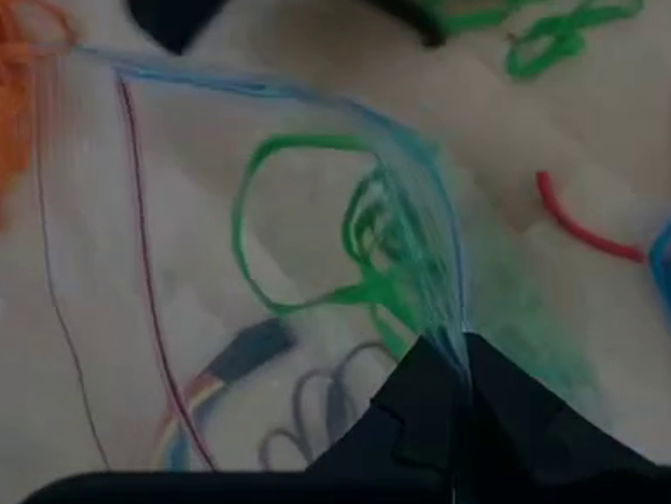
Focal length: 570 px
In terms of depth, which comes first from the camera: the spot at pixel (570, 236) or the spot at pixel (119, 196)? The spot at pixel (570, 236)
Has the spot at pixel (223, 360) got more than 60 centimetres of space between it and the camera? No
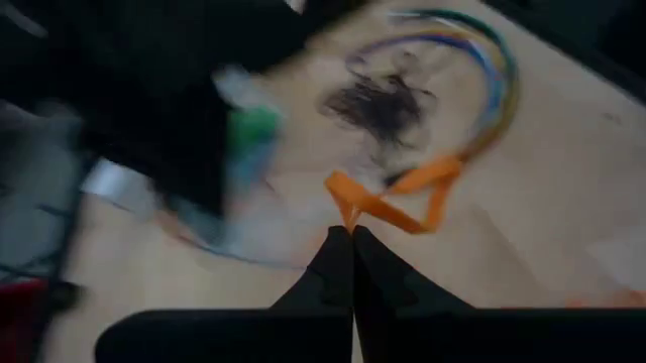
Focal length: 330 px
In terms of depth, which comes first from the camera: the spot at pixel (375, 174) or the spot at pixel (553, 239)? The spot at pixel (553, 239)
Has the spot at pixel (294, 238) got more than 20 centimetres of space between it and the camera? Yes
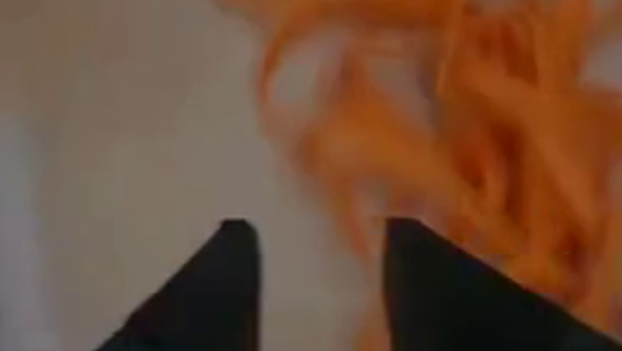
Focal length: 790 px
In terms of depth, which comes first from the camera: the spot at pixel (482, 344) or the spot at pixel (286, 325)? The spot at pixel (482, 344)
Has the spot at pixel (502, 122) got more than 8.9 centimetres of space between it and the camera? Yes
